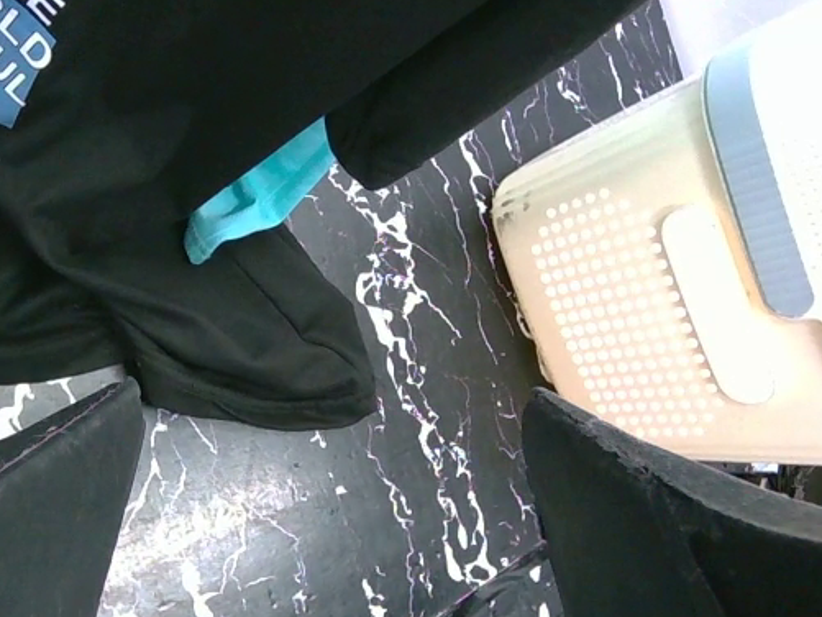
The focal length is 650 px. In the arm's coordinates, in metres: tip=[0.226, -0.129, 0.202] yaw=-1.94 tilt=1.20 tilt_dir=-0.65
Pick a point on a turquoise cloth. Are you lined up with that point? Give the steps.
Turquoise cloth: at (261, 199)
Spot straight below the gripper: (96, 431)
Gap right in the image ≈ 0.061 m
Gap up in the image ≈ 0.118 m
Image right, in the arm's axes = (cos(yaw), sin(yaw)) = (cos(-1.94), sin(-1.94)) = (-0.361, -0.933)
Image up, in the arm's axes = (-sin(yaw), cos(yaw)) = (0.933, -0.361)
Move = gap right · image right + gap up · image up = 0.061 · (-0.361, -0.933) + 0.118 · (0.933, -0.361) = (0.088, -0.100) m
Target = tip + move = (0.226, -0.129) + (0.088, -0.100) = (0.314, -0.229) m
Length of the move = √(0.088² + (-0.100)²) = 0.133 m
Lined up (within 0.02 m)? 0.133 ≥ 0.02, so no
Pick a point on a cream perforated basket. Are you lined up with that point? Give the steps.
Cream perforated basket: at (648, 265)
Spot straight below the gripper: (96, 431)
Gap right in the image ≈ 0.277 m
Gap up in the image ≈ 0.103 m
Image right, in the arm's axes = (cos(yaw), sin(yaw)) = (cos(-1.94), sin(-1.94)) = (-0.361, -0.933)
Image up, in the arm's axes = (-sin(yaw), cos(yaw)) = (0.933, -0.361)
Move = gap right · image right + gap up · image up = 0.277 · (-0.361, -0.933) + 0.103 · (0.933, -0.361) = (-0.004, -0.296) m
Target = tip + move = (0.226, -0.129) + (-0.004, -0.296) = (0.222, -0.425) m
Length of the move = √((-0.004)² + (-0.296)²) = 0.296 m
Lined up (within 0.02 m)? 0.296 ≥ 0.02, so no
